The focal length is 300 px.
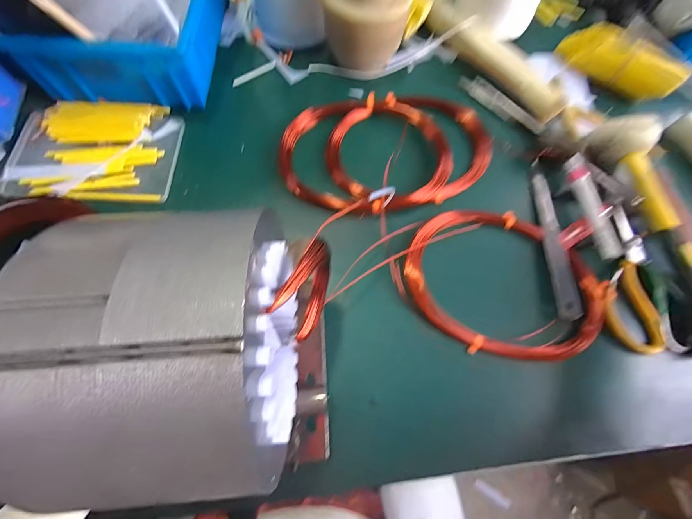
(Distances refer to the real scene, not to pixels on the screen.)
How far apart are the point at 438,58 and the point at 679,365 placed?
1.607ft

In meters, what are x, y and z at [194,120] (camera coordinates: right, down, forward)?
(-0.197, -0.179, 0.394)

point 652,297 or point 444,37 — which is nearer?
point 652,297

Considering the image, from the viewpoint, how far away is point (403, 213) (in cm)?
36.5

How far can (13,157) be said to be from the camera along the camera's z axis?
0.356 metres

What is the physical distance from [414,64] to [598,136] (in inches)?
10.38

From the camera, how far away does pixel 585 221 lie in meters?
0.362

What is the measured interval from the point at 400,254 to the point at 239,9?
480mm

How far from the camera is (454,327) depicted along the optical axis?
1.044ft

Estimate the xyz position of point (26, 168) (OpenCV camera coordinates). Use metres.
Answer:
(-0.373, -0.106, 0.356)

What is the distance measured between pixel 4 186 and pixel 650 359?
76.2 centimetres

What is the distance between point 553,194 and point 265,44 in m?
0.444

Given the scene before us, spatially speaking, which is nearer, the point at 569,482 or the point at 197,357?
the point at 197,357

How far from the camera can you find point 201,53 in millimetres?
383

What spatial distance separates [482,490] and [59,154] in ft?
4.188

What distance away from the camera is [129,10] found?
13.76 inches

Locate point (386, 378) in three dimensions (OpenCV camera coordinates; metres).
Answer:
(0.040, 0.119, 0.306)

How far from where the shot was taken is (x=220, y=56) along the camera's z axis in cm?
43.5

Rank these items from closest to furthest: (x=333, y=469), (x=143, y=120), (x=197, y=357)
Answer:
(x=197, y=357), (x=333, y=469), (x=143, y=120)

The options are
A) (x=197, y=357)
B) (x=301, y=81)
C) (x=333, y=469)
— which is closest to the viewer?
(x=197, y=357)

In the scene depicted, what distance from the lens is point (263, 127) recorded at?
0.401 meters

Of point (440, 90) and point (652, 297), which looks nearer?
point (652, 297)

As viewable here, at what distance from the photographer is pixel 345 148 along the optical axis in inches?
15.52
